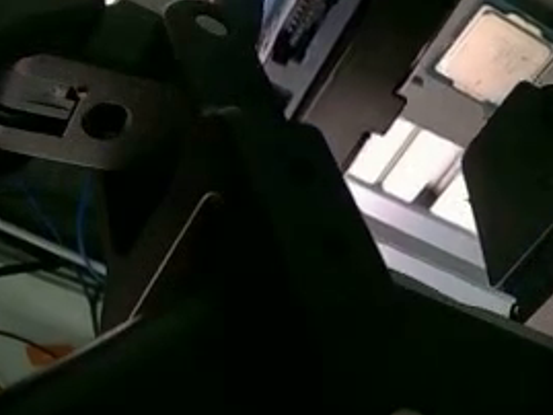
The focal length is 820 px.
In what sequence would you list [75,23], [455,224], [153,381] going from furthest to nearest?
[455,224] → [75,23] → [153,381]

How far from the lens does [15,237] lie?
1282 mm

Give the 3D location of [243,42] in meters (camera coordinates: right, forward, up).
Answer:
(-0.004, 0.110, 0.023)

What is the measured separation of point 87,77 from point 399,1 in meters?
0.05

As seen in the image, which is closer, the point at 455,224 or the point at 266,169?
the point at 266,169

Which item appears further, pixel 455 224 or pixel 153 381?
pixel 455 224

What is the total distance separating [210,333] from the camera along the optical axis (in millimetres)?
77

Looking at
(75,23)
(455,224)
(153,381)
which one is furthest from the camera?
(455,224)

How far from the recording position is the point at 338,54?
0.13m

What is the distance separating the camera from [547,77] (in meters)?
0.28

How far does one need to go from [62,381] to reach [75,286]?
1305 mm

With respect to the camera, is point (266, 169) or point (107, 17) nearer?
point (266, 169)

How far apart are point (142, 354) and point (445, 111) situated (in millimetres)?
243

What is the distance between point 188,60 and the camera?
102 millimetres

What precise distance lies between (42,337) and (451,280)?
1.18 m

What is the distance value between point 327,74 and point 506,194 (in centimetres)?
3.8

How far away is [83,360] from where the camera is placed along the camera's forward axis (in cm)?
7.0

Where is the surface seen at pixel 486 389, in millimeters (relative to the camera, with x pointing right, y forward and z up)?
(21, 81, -18)

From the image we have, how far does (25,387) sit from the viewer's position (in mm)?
66

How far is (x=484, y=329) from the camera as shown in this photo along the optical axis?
88mm

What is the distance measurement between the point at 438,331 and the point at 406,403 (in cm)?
1.8

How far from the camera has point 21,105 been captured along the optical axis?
98mm

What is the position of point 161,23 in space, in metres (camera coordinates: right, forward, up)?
(-0.016, 0.109, 0.025)
